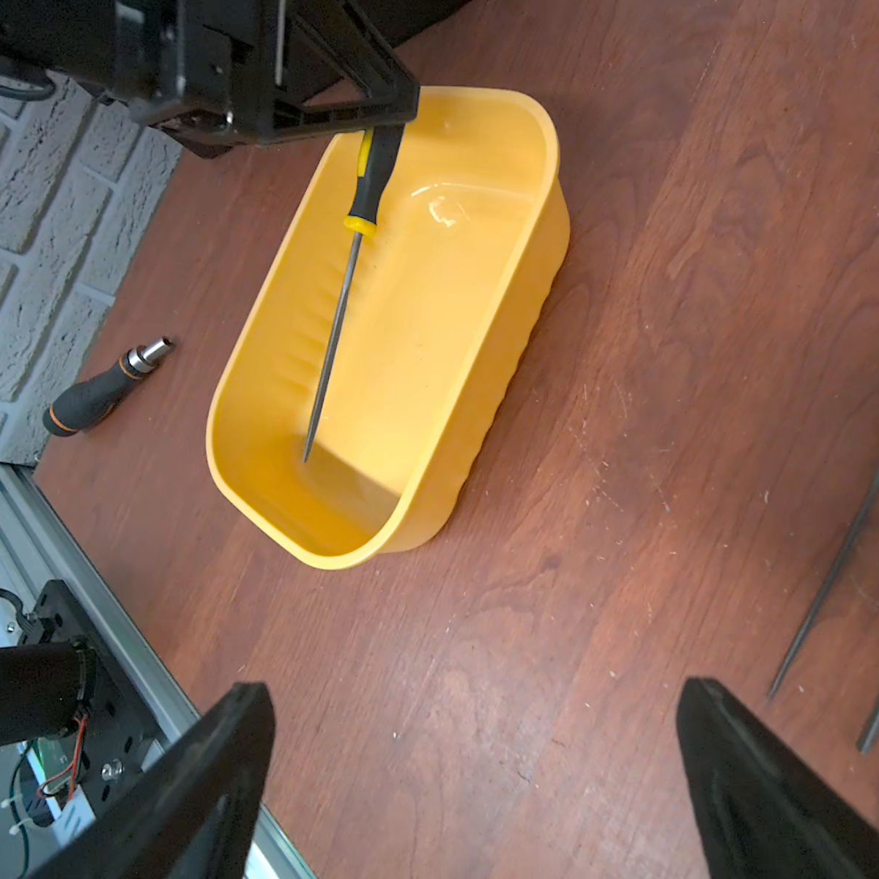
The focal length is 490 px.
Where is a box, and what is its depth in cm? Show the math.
Location: (483, 381)
Edge pixels: (287, 551), (497, 89)
Span in pixels = √((497 − 287)² + (551 − 89)²) = 507 px
Actual span ≈ 24.3 cm
Distance = focal length × actual span / span in pixels = 490 × 24.3 / 507 = 23.5 cm
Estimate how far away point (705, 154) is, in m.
0.26
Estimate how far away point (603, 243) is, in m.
0.28
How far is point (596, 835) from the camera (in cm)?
21.6
